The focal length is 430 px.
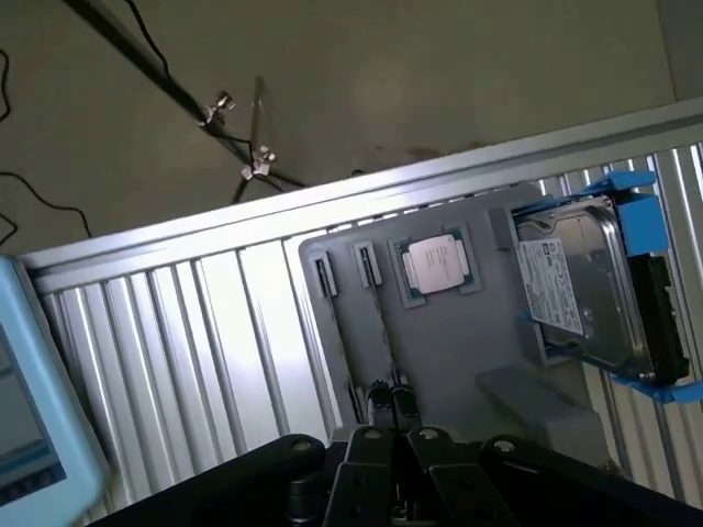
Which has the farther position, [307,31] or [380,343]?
[307,31]

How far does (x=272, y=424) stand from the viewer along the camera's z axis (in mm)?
365

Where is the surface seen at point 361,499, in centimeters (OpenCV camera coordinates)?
(0.2, 4.1, 7.7)

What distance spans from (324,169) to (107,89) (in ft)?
2.185

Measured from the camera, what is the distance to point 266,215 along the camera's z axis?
364 mm

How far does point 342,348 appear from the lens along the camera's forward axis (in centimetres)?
34.6

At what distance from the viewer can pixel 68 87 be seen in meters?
1.224

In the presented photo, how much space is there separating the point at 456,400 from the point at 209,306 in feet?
0.723

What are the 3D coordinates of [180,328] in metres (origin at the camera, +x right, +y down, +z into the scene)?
(-0.144, 0.051, 0.364)

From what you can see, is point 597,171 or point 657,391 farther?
point 597,171

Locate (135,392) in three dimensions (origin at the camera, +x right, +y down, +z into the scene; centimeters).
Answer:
(-18.2, 10.5, 36.3)

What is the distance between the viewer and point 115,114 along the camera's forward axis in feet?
4.015

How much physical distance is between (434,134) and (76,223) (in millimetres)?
1048

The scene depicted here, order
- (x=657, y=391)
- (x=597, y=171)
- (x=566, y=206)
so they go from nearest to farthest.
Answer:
(x=657, y=391) < (x=566, y=206) < (x=597, y=171)

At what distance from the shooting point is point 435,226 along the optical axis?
1.159 ft

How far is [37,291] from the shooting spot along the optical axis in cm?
35.8

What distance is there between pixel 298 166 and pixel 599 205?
1.070 metres

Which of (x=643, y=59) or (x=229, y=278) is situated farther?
(x=643, y=59)

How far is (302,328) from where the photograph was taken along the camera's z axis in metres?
0.366

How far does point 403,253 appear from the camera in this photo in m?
0.346

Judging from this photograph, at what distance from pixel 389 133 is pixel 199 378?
1.020 meters

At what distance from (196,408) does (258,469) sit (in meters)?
0.305

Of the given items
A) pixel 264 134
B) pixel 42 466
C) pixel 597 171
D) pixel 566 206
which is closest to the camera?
pixel 566 206
